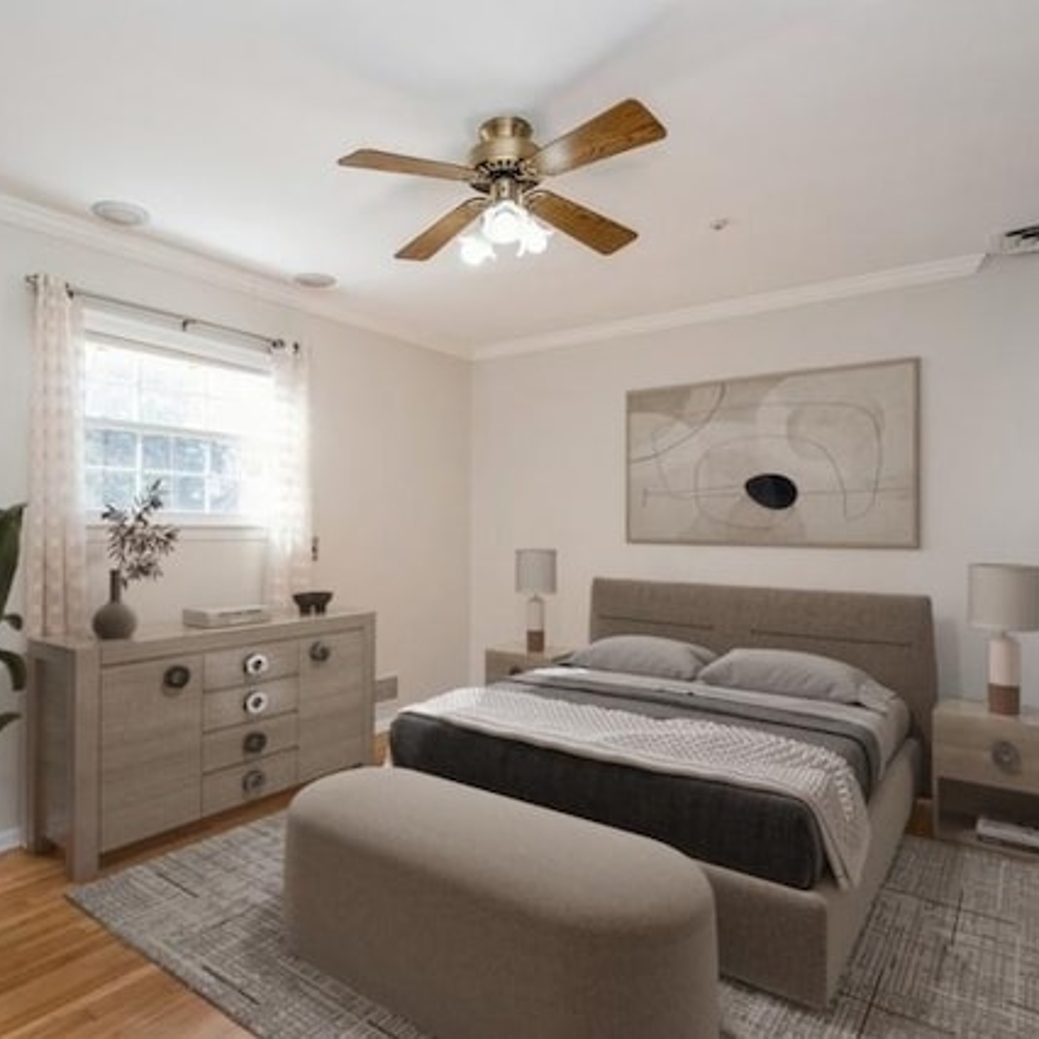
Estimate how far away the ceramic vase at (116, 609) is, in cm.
288.1
